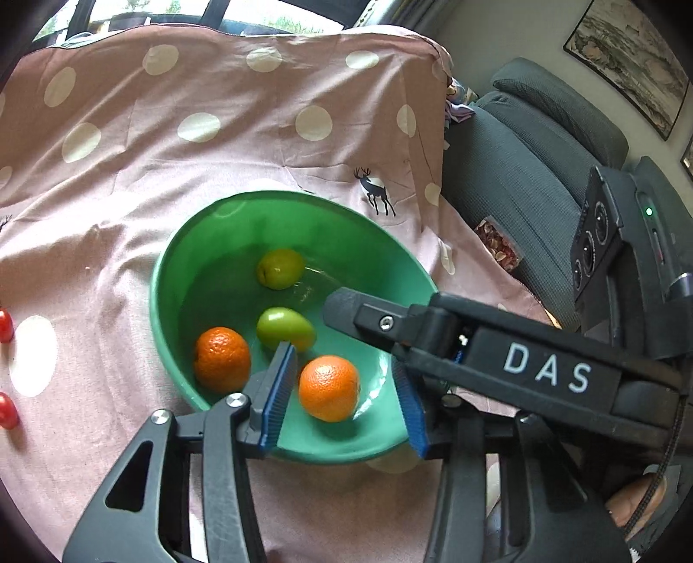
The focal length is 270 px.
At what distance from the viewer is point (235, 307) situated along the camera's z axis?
202mm

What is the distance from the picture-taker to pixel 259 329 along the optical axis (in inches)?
6.93

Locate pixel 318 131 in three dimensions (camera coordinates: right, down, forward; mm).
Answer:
(-51, -263, 405)

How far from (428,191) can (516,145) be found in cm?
36.0

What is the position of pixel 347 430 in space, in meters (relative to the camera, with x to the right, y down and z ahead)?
(0.000, 0.107, 0.172)

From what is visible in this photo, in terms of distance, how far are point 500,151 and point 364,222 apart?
1.932 ft

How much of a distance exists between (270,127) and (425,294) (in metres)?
0.36

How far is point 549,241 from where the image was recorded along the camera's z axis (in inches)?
19.16

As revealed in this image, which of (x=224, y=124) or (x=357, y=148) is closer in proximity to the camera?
(x=224, y=124)

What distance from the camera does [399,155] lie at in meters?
0.46

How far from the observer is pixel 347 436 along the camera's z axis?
0.551 ft

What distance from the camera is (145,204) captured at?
21.1cm

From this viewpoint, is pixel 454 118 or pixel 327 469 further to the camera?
pixel 454 118

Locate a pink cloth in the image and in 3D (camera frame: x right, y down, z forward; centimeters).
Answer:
(216,143), at (-19.4, -20.8, 32.1)

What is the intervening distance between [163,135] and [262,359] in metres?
0.35

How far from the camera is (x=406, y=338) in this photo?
80 mm

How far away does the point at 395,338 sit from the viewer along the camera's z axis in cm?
8.4

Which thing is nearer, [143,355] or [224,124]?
[143,355]
